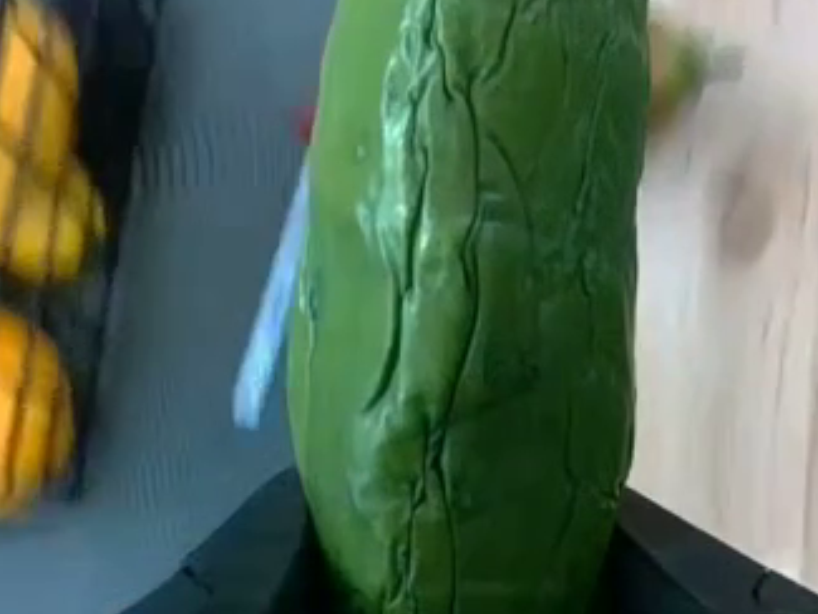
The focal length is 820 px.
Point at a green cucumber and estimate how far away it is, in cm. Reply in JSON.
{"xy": [471, 257], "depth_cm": 7.3}
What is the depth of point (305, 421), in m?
0.09
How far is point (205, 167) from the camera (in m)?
0.30
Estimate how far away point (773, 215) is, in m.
0.26
